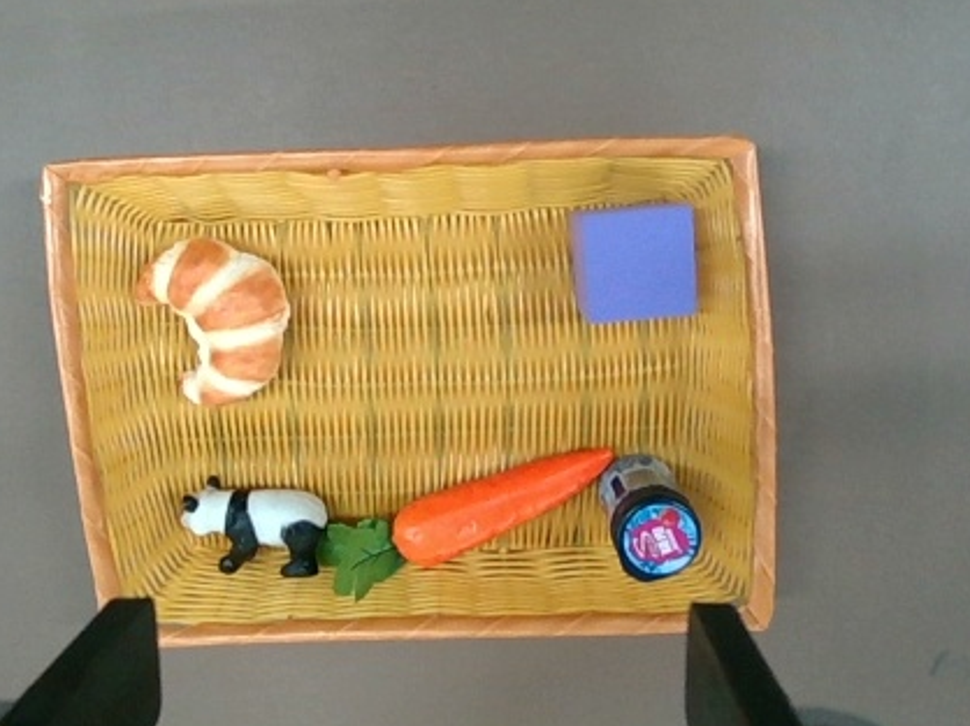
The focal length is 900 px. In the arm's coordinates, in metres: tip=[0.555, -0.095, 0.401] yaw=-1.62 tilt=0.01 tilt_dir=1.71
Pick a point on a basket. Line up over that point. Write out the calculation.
Basket: at (442, 363)
Where the gripper would land: (467, 358)
Offset right in the picture ≈ -0.016 m
Offset up in the picture ≈ -0.003 m
Picture right, in the arm's axes = (cos(yaw), sin(yaw)) = (cos(-1.62), sin(-1.62)) = (-0.049, -0.999)
Picture up, in the arm's axes = (-sin(yaw), cos(yaw)) = (0.999, -0.049)
Move = offset right × picture right + offset up × picture up = -0.016 × (-0.049, -0.999) + (-0.003) × (0.999, -0.049) = (-0.002, 0.016) m
Target = tip + move = (0.555, -0.095) + (-0.002, 0.016) = (0.553, -0.079) m
Distance to move = √((-0.002)² + 0.016²) = 0.016 m
Lined up already (within 0.02 m)? 0.016 < 0.02, so yes
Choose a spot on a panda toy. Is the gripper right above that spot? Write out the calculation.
Panda toy: at (268, 516)
Where the gripper would land: (467, 358)
Offset right in the picture ≈ -0.123 m
Offset up in the picture ≈ -0.091 m
Picture right, in the arm's axes = (cos(yaw), sin(yaw)) = (cos(-1.62), sin(-1.62)) = (-0.049, -0.999)
Picture up, in the arm's axes = (-sin(yaw), cos(yaw)) = (0.999, -0.049)
Move = offset right × picture right + offset up × picture up = -0.123 × (-0.049, -0.999) + (-0.091) × (0.999, -0.049) = (-0.085, 0.127) m
Target = tip + move = (0.555, -0.095) + (-0.085, 0.127) = (0.470, 0.032) m
Distance to move = √((-0.085)² + 0.127²) = 0.153 m
Lined up (within 0.02 m)? 0.153 ≥ 0.02, so no
